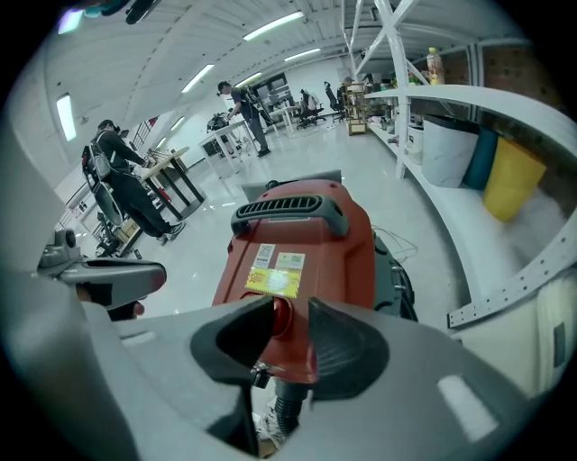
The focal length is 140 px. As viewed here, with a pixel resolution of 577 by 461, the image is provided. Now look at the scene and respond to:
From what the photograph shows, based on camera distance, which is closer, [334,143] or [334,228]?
[334,228]

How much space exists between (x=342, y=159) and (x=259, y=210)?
143.5 centimetres

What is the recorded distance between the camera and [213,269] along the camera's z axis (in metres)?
0.78

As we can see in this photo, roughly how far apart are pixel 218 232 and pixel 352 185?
1101 millimetres

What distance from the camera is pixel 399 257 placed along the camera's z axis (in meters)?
0.47

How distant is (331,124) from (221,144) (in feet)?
9.52

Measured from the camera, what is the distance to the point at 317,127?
3.15m

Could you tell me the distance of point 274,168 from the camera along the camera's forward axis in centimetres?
165.5

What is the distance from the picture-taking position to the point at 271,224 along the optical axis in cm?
17.8

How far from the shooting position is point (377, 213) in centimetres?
66.2

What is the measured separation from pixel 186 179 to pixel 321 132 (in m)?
2.68

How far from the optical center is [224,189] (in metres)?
1.77

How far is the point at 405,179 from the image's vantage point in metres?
0.76

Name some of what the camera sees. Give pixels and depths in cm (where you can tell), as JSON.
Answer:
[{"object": "black handle", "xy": [291, 208], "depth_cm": 13.4}, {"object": "small round red button", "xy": [281, 315], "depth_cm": 10.7}, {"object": "white bin", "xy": [446, 149]}, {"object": "yellow sticker", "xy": [276, 281], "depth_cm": 13.1}, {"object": "yellow bin", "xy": [510, 176]}]

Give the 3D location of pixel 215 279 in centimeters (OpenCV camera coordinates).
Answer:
(-44.2, 29.2, 72.0)

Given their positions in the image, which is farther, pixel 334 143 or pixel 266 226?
pixel 334 143

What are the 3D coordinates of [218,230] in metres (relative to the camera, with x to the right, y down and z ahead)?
(-0.601, -0.004, 1.072)

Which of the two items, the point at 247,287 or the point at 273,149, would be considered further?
the point at 273,149
